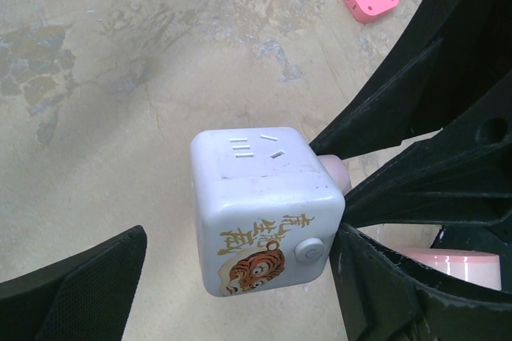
If the picture were flipped upside down, would the white cube socket be below the pale pink block seen at (473, 266)? Yes.
Compared with the pale pink block seen at (473, 266), does the white cube socket need the focus ring turned more toward infinity? No.
Nudging the pale pink block seen at (473, 266) so it sits further from the image's vertical centre line means moving it which way, left or right? Right.
Moving straight at a fixed speed, which of the pale pink block seen at (473, 266) or the white cube socket would take the camera fewer seconds to touch? The white cube socket.
Turned a quarter turn clockwise, would the white cube socket sit above the pale pink block seen at (473, 266) in the picture? Yes.
